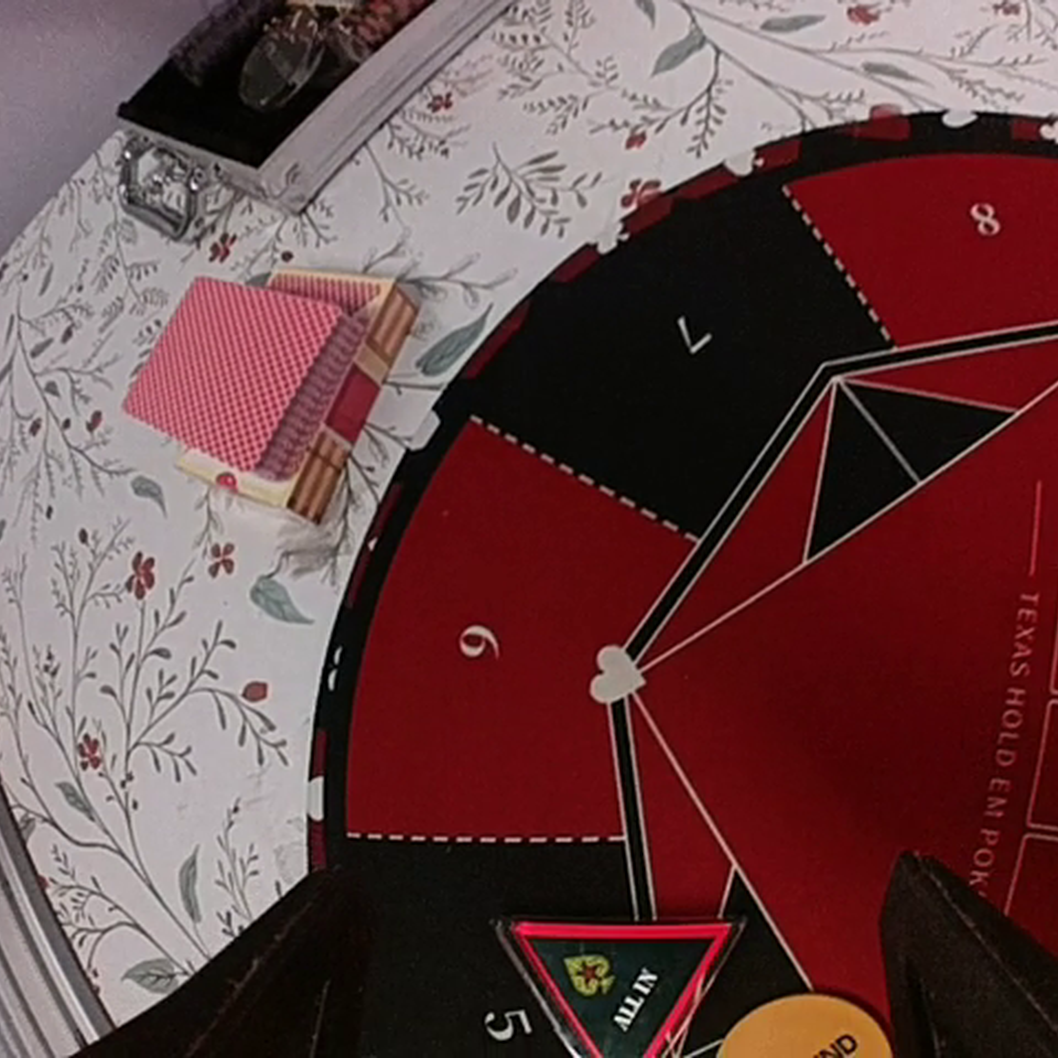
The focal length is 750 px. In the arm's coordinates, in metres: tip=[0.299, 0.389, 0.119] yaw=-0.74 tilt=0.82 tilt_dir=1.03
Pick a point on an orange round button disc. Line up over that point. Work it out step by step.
Orange round button disc: pixel (796, 1026)
Spot straight below the gripper: (704, 849)
Error right in the image ≈ 0.024 m
Error up in the image ≈ -0.051 m
Image right, in the arm's axes = (cos(yaw), sin(yaw)) = (cos(-0.74), sin(-0.74)) = (0.738, -0.674)
Image up, in the arm's axes = (-sin(yaw), cos(yaw)) = (0.674, 0.738)
Move = error right × image right + error up × image up = 0.024 × (0.738, -0.674) + (-0.051) × (0.674, 0.738) = (-0.017, -0.054) m
Target = tip + move = (0.299, 0.389) + (-0.017, -0.054) = (0.282, 0.335) m
Length of the move = √((-0.017)² + (-0.054)²) = 0.057 m
Already lined up (within 0.02 m)? 0.057 ≥ 0.02, so no
